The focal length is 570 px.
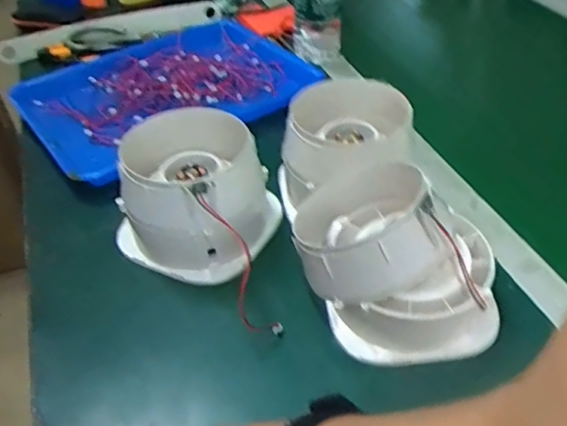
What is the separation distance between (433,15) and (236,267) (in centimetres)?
104.4

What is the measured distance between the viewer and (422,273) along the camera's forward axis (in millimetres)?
413

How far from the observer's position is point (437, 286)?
0.420 meters

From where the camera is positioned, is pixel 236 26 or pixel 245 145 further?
pixel 236 26

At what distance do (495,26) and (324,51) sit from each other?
0.722 metres

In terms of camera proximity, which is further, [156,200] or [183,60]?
[183,60]

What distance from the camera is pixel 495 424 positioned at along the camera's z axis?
0.145 metres

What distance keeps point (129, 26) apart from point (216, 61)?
229mm

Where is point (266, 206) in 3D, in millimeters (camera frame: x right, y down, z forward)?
(-16, -6, 560)

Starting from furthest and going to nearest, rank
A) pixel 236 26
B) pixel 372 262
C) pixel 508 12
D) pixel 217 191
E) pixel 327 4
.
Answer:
pixel 508 12
pixel 236 26
pixel 327 4
pixel 217 191
pixel 372 262

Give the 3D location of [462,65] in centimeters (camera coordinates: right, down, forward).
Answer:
(45.5, -37.2, 142.0)

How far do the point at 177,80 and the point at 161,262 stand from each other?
34.3cm

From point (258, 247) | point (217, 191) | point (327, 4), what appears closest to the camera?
point (217, 191)

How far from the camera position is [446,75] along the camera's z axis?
4.713 feet

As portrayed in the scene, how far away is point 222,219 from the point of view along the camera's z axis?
0.478m

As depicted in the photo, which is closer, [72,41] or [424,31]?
[72,41]

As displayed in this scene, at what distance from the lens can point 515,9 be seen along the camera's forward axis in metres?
1.298

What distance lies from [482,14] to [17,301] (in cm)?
132.2

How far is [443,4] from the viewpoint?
1.295 m

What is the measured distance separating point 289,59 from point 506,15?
76.3 cm

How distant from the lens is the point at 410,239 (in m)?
0.405

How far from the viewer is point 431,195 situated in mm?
412

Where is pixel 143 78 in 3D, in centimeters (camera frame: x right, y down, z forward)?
(-19.1, -18.4, 78.7)
